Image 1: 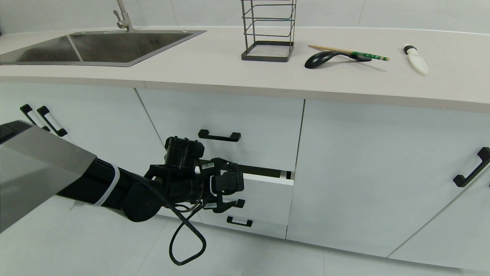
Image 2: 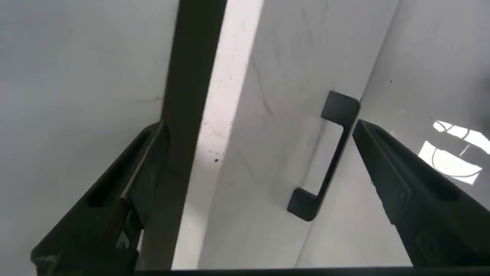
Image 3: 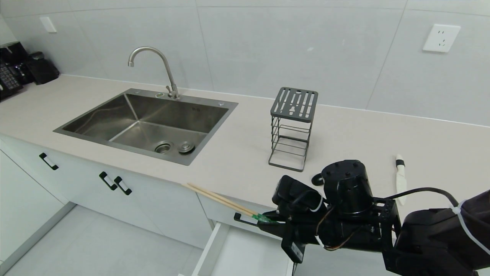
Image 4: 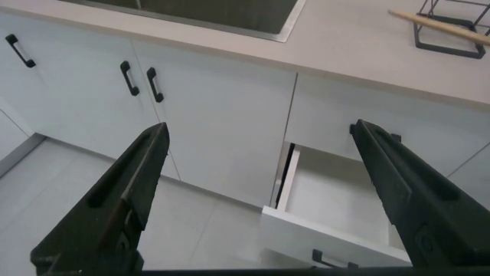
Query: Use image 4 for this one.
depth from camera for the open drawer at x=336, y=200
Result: ~74.8 cm
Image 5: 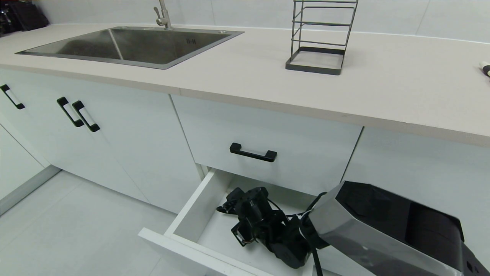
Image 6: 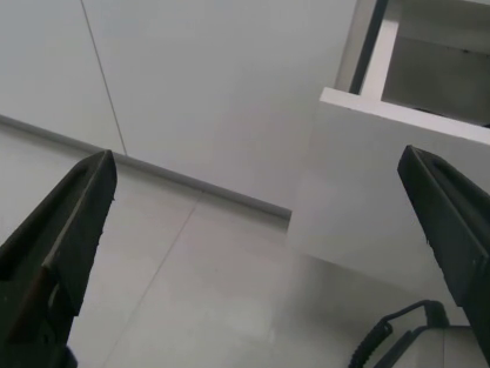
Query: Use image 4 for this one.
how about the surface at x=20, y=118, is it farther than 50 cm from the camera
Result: yes
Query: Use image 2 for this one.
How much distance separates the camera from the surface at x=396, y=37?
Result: ~21.0 cm
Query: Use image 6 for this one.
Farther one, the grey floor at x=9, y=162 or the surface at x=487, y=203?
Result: the grey floor at x=9, y=162
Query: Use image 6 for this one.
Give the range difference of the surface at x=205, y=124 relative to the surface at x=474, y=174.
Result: ~36.2 cm
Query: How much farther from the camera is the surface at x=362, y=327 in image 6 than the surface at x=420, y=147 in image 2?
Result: 51.2 cm
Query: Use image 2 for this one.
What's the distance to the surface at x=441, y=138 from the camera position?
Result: ~19.7 cm
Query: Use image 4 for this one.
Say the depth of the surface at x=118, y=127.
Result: ~89.6 cm
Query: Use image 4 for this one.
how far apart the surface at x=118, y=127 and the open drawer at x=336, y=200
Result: ~76.0 cm
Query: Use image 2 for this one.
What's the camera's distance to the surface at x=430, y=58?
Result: ~19.7 cm
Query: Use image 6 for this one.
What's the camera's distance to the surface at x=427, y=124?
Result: ~27.4 cm
